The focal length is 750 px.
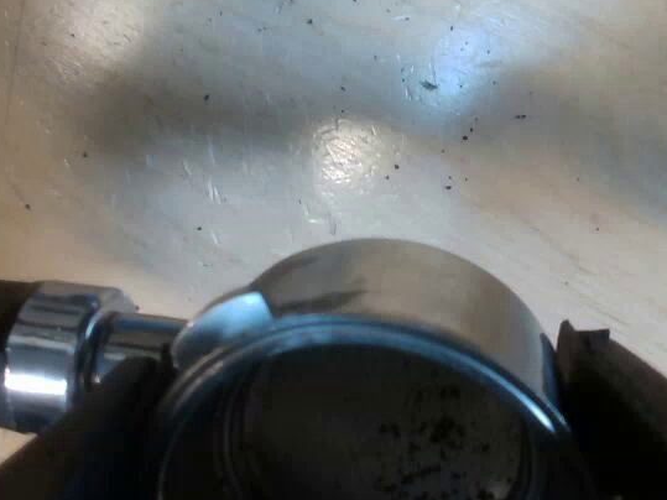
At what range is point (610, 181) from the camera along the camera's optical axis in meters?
0.225

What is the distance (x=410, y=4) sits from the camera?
0.748 ft

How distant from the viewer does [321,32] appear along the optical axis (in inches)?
9.39

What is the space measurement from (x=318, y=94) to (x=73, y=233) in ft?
0.368

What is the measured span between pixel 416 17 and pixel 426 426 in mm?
147

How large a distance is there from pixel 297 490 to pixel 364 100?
145mm

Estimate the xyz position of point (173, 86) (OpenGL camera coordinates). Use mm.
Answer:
(-54, 56, -259)

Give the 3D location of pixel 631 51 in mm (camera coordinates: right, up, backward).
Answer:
(84, 56, -213)

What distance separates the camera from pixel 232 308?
0.105 metres

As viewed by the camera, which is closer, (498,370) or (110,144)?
(498,370)

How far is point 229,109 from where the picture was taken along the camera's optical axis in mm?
256

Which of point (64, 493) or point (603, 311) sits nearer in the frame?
point (64, 493)

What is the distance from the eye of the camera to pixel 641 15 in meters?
0.210

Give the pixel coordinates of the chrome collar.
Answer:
(51, 352)

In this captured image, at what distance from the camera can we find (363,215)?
252mm

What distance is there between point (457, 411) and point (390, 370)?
0.48 inches

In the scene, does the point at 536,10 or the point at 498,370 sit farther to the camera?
the point at 536,10

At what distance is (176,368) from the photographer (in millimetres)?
104
